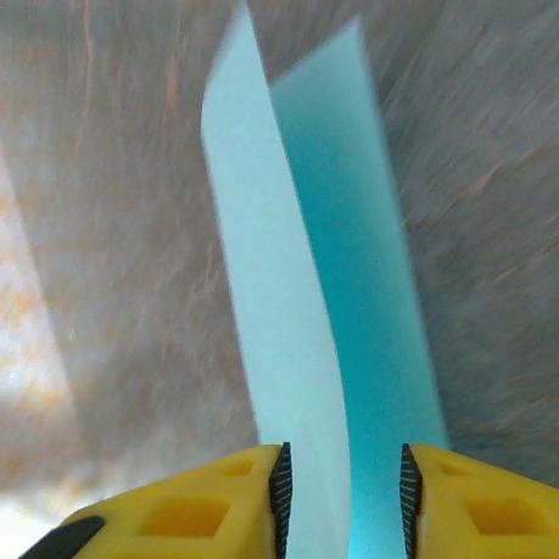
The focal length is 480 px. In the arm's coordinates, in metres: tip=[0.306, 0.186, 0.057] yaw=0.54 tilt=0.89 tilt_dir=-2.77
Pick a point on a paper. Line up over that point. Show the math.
Paper: pixel (334, 347)
Spot straight below the gripper: (475, 395)
Error right in the picture ≈ -0.051 m
Error up in the picture ≈ -0.004 m
Picture right, in the arm's axes = (cos(yaw), sin(yaw)) = (cos(0.54), sin(0.54)) = (0.858, 0.514)
Picture up, in the arm's axes = (-sin(yaw), cos(yaw)) = (-0.514, 0.858)
Move = error right × picture right + error up × picture up = -0.051 × (0.858, 0.514) + (-0.004) × (-0.514, 0.858) = (-0.042, -0.030) m
Goal = tip + move = (0.306, 0.186) + (-0.042, -0.030) = (0.264, 0.156) m
Length of the move = √((-0.042)² + (-0.030)²) = 0.052 m
Lined up before the move (within 0.02 m)? 0.052 ≥ 0.02, so no
